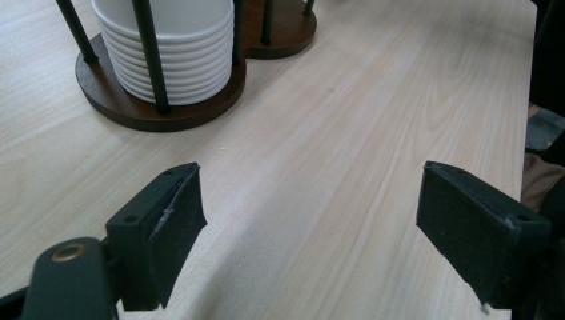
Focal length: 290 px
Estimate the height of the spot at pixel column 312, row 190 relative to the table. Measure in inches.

It's 0.0 inches up.

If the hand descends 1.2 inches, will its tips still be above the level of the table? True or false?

true

